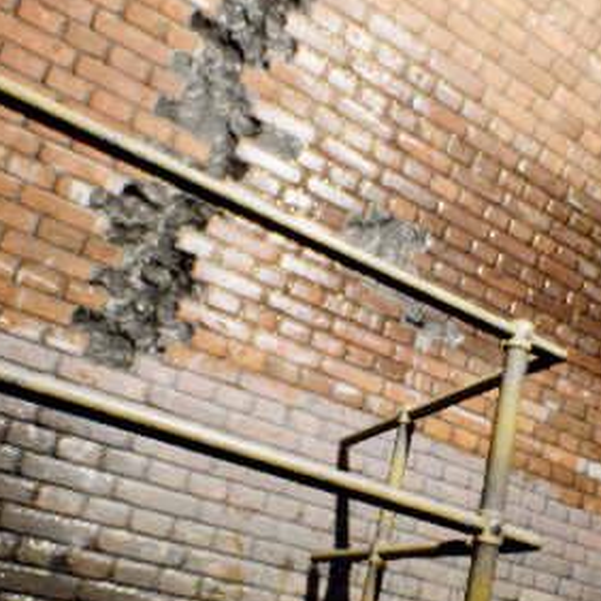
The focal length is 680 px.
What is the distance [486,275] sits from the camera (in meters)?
3.38

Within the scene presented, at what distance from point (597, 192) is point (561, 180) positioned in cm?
23

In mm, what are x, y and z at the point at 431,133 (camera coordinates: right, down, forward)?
(638, -761, 3316)

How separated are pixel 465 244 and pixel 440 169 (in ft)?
1.20

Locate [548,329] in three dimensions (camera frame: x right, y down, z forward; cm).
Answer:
(131, 15, 344)

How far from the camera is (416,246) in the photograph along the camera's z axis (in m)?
3.29

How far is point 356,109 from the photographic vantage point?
3239 mm

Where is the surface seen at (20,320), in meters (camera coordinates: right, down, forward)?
(-0.95, 0.10, 2.67)

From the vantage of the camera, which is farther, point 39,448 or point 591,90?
point 591,90

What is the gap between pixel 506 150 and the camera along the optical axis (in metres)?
3.39

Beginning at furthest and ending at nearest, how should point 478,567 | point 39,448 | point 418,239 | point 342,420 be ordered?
point 418,239, point 342,420, point 39,448, point 478,567

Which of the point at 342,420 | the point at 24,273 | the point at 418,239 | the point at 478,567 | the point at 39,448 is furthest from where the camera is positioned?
the point at 418,239

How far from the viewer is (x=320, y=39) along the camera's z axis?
10.5 ft

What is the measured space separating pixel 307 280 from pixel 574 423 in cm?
159

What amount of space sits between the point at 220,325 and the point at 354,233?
76cm

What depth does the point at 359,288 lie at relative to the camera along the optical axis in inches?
124

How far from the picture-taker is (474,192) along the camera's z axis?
338 centimetres

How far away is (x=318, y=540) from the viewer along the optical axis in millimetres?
2734

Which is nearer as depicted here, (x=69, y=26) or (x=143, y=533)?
(x=143, y=533)

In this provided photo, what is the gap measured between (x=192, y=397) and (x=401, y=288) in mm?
1403

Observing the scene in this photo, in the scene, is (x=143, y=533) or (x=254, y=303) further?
(x=254, y=303)

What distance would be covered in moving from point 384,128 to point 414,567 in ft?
6.52

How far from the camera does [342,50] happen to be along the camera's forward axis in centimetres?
321
